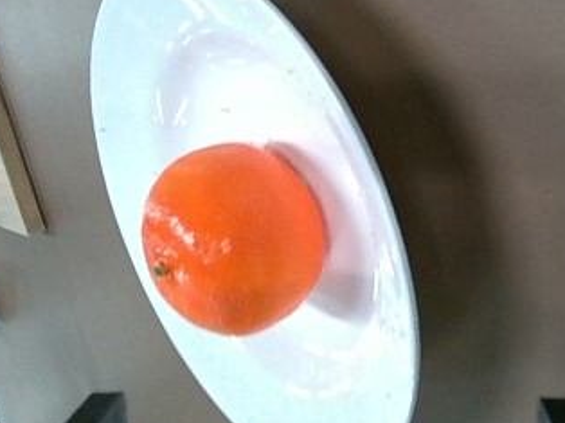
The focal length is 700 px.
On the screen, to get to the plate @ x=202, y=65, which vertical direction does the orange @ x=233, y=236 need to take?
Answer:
Up.
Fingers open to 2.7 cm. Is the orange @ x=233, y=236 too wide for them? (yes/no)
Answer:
Yes.
